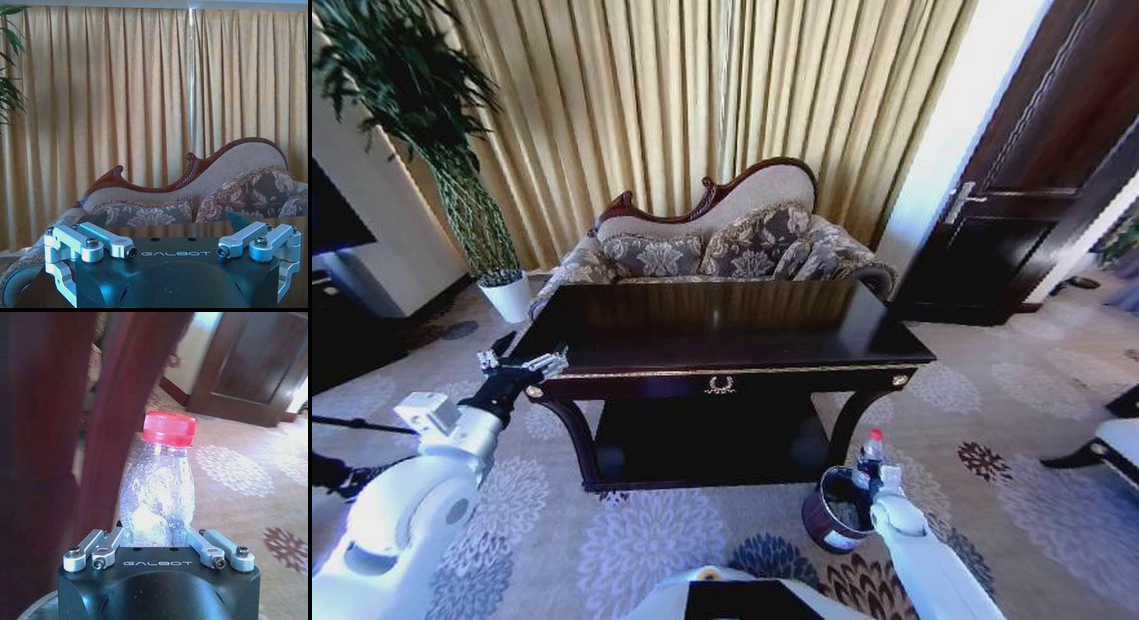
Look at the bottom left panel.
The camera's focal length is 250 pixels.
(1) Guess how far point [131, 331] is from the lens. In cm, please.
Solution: roughly 26.6 centimetres
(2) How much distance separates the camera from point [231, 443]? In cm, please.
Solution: roughly 160.9 centimetres
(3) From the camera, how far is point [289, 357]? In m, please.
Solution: roughly 1.807 metres
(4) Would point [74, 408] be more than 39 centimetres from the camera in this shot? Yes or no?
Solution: yes
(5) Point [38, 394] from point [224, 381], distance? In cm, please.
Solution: roughly 147.0 centimetres
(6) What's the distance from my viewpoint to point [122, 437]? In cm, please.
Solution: roughly 36.4 centimetres
